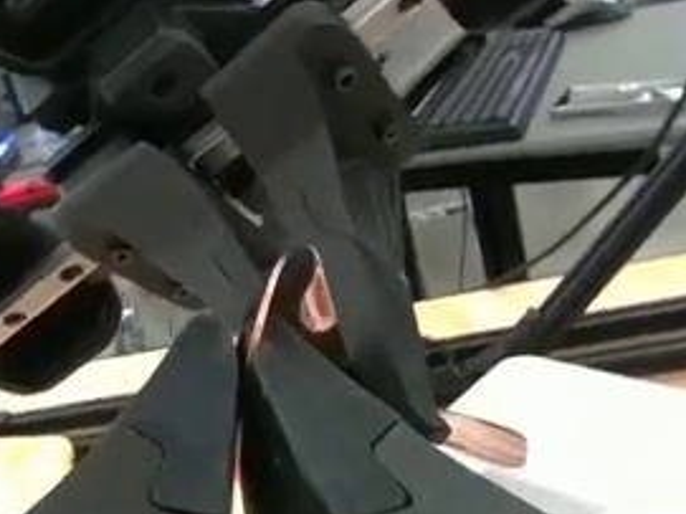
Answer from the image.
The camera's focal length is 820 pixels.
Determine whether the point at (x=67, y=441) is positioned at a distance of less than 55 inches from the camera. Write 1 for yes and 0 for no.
1

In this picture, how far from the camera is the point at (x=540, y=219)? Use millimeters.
Approximately 1735 millimeters.

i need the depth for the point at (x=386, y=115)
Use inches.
The camera is 7 inches from the point at (x=386, y=115).

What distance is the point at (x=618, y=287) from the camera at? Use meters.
Around 0.79 meters.

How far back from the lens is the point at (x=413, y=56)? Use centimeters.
Roughly 20 centimeters.

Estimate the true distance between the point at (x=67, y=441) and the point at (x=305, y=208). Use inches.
~24 inches

